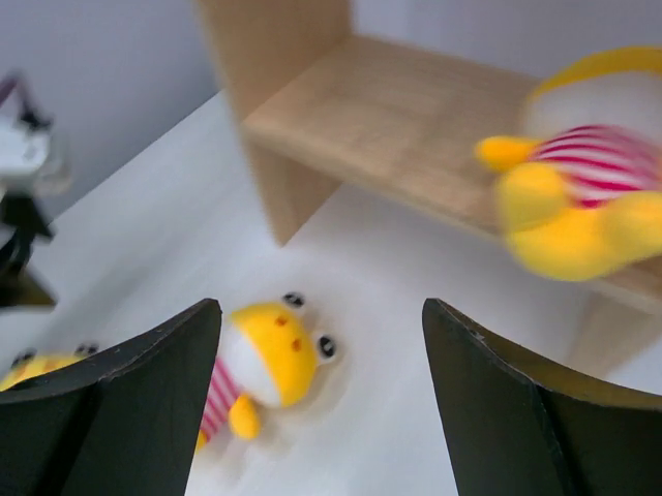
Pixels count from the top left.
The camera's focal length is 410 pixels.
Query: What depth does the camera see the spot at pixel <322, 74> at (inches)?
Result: 17 inches.
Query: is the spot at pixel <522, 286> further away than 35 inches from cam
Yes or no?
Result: No.
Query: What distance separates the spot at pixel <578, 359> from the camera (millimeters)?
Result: 382 millimeters.
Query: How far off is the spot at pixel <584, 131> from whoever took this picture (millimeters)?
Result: 240 millimeters.
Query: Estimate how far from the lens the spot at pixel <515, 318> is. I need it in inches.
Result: 19 inches.
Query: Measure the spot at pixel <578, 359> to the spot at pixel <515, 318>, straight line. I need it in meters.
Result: 0.10 meters.
